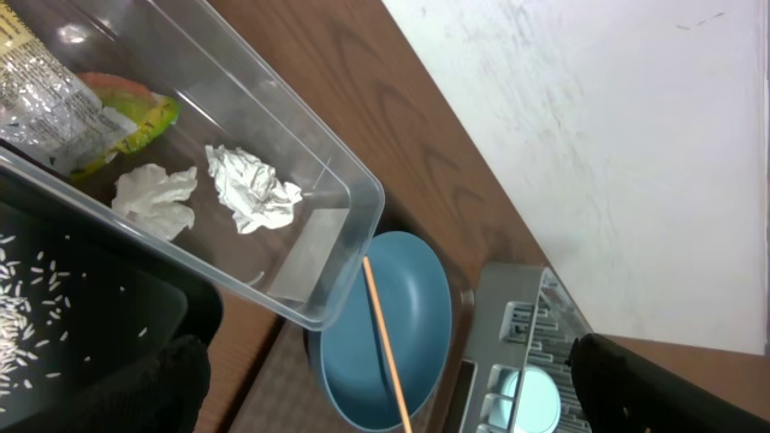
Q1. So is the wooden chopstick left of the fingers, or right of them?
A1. right

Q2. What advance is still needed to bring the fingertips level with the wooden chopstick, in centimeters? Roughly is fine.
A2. approximately 24 cm

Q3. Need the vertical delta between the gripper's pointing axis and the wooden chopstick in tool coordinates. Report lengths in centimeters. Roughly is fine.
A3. down 29 cm

